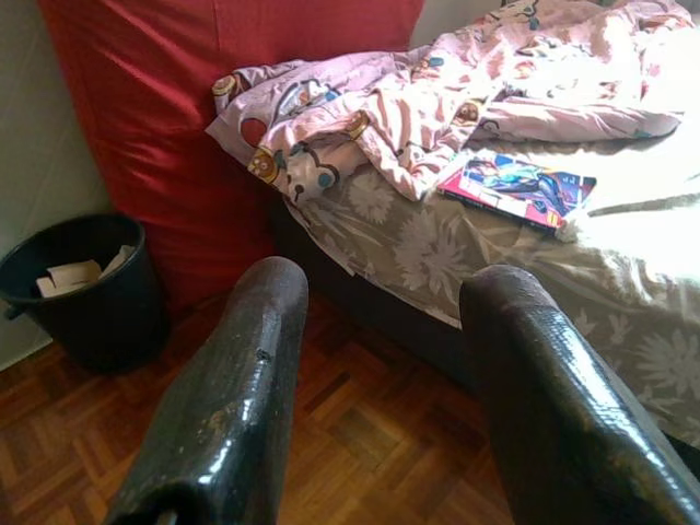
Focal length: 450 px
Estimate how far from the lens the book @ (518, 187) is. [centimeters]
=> 72.3 centimeters
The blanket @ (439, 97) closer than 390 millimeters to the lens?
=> no
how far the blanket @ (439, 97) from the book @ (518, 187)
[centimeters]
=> 25.9 centimeters
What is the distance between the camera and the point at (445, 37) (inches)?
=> 49.4 inches
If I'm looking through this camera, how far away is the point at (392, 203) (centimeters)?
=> 79.6 centimeters
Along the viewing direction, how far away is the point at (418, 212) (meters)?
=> 0.763 meters
